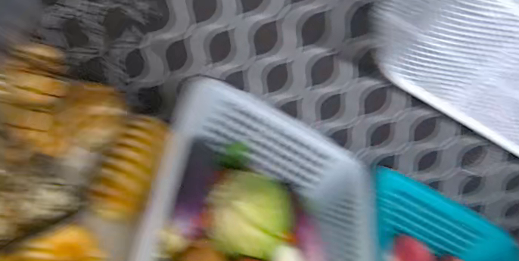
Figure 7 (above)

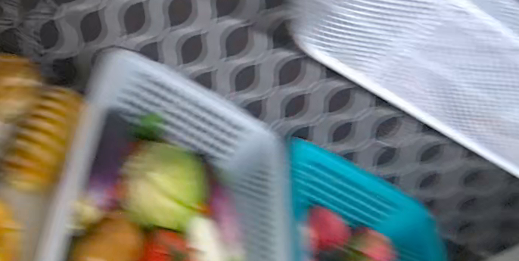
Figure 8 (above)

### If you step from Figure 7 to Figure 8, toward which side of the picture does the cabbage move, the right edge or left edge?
left edge

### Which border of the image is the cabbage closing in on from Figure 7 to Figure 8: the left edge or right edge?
left edge

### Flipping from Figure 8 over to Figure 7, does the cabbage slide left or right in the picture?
right

